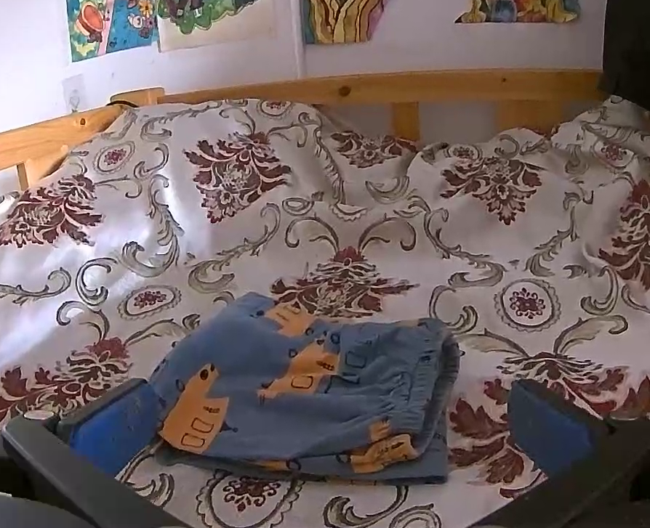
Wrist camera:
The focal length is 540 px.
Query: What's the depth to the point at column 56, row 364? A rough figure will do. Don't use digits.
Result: Forty-seven centimetres
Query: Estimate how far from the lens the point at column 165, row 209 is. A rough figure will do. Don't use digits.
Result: Seventy centimetres
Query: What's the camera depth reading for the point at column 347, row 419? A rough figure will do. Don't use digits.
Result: Thirty-four centimetres
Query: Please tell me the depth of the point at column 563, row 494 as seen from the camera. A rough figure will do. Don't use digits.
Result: Six centimetres
